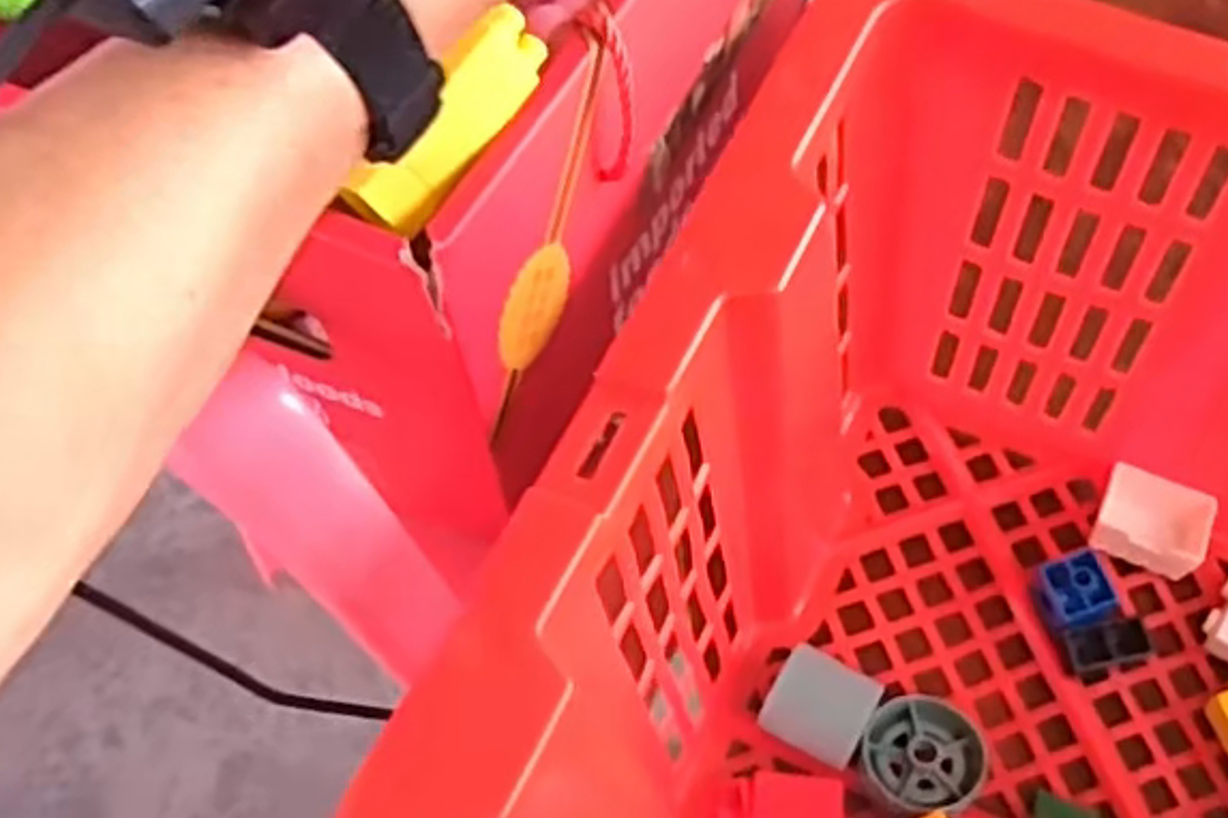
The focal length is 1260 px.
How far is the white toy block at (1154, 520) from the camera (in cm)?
43.0
